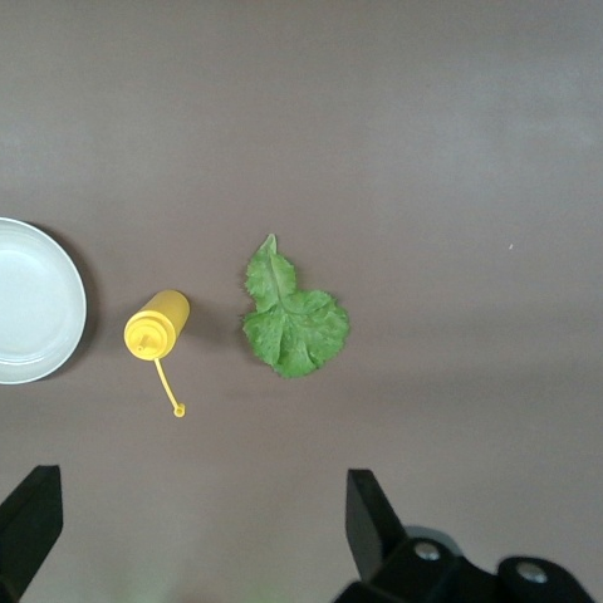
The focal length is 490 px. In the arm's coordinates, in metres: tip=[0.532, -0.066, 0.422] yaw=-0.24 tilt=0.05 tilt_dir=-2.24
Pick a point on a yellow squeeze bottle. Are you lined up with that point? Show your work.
Yellow squeeze bottle: pixel (152, 332)
Where the gripper would land: (235, 296)
Error right in the image ≈ -0.072 m
Error up in the image ≈ -0.009 m
Image right, in the arm's axes = (cos(yaw), sin(yaw)) = (cos(-0.24), sin(-0.24)) = (0.971, -0.238)
Image up, in the arm's axes = (-sin(yaw), cos(yaw)) = (0.238, 0.971)
Move = error right · image right + error up · image up = -0.072 · (0.971, -0.238) + (-0.009) · (0.238, 0.971) = (-0.072, 0.008) m
Target = tip + move = (0.532, -0.066) + (-0.072, 0.008) = (0.460, -0.058) m
Distance to move = √((-0.072)² + 0.008²) = 0.072 m
Lined up (within 0.02 m)? 0.072 ≥ 0.02, so no
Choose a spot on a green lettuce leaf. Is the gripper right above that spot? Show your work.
Green lettuce leaf: pixel (297, 327)
Where the gripper would land: (235, 296)
Error right in the image ≈ 0.072 m
Error up in the image ≈ -0.035 m
Image right, in the arm's axes = (cos(yaw), sin(yaw)) = (cos(-0.24), sin(-0.24)) = (0.971, -0.238)
Image up, in the arm's axes = (-sin(yaw), cos(yaw)) = (0.238, 0.971)
Move = error right · image right + error up · image up = 0.072 · (0.971, -0.238) + (-0.035) · (0.238, 0.971) = (0.062, -0.051) m
Target = tip + move = (0.532, -0.066) + (0.062, -0.051) = (0.594, -0.117) m
Distance to move = √(0.062² + (-0.051)²) = 0.080 m
Lined up (within 0.02 m)? 0.080 ≥ 0.02, so no
